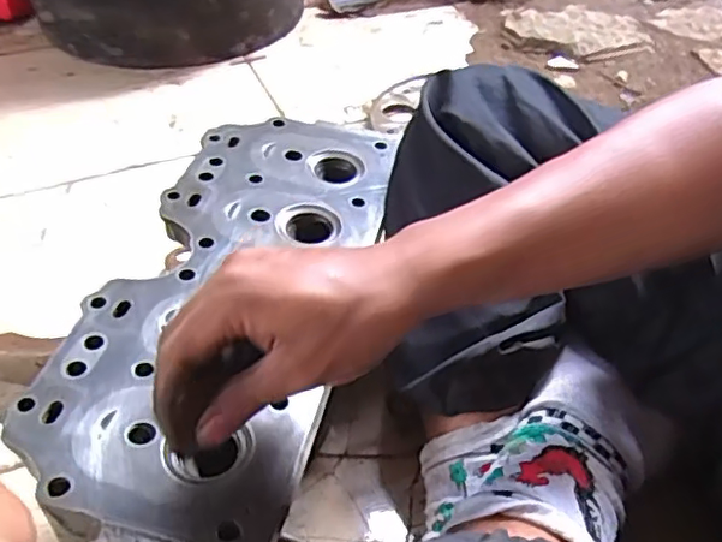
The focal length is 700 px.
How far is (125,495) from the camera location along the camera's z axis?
0.379m

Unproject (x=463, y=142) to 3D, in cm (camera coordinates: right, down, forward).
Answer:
(7.5, -9.2, 51.0)

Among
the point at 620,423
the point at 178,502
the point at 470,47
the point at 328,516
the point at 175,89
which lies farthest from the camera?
the point at 470,47

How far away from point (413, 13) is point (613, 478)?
103.1 centimetres

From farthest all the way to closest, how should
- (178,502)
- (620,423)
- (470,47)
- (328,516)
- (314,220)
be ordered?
1. (470,47)
2. (314,220)
3. (328,516)
4. (620,423)
5. (178,502)

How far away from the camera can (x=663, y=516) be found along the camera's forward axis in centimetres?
45.1

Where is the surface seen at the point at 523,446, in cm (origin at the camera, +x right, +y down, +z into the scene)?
(10.2, 11.1, 42.4)

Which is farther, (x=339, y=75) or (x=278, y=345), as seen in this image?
(x=339, y=75)

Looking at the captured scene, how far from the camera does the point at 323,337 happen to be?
0.324 meters

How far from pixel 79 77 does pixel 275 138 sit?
1.819ft

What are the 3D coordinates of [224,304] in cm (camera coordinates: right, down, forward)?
(-6.3, 1.7, 32.6)

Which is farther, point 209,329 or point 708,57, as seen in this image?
point 708,57

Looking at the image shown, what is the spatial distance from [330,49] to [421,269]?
2.941ft

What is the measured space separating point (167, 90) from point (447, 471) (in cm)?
76.9

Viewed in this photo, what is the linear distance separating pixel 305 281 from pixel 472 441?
0.192m

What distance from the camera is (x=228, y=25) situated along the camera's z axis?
42.86 inches

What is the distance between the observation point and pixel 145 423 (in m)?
0.415

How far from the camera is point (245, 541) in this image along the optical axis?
0.367 metres

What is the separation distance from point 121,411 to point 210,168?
0.250 m

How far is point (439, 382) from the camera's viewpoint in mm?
467

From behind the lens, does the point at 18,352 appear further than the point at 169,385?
Yes

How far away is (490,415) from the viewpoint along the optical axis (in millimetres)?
460

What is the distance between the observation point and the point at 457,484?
1.473 ft
